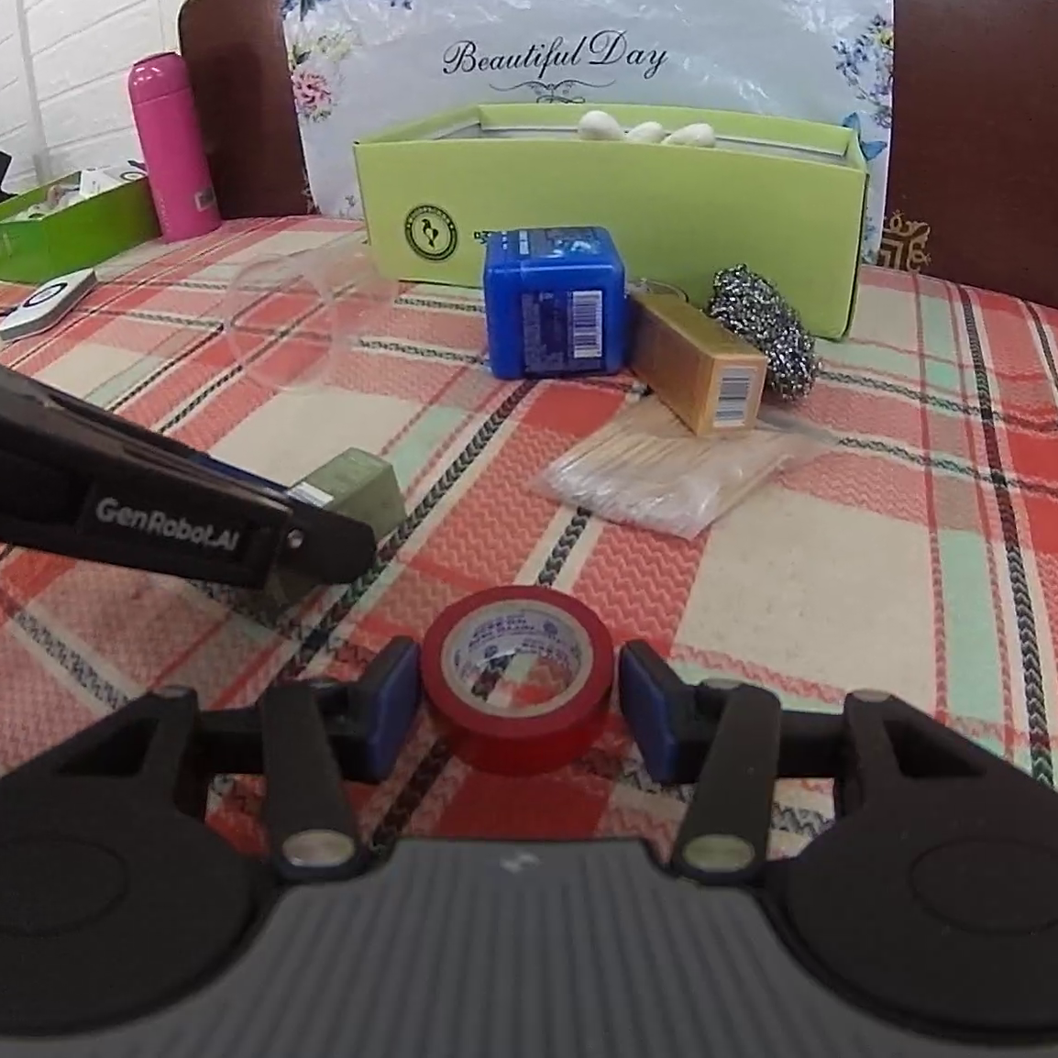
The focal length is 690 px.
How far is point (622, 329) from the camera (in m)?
0.28
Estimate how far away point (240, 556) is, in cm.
12.4
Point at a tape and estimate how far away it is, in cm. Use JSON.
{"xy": [517, 665], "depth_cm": 15.7}
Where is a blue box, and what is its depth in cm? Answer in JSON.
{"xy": [553, 284], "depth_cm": 27.1}
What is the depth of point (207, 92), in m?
0.56
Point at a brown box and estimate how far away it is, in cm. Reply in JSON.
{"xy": [690, 358], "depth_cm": 24.3}
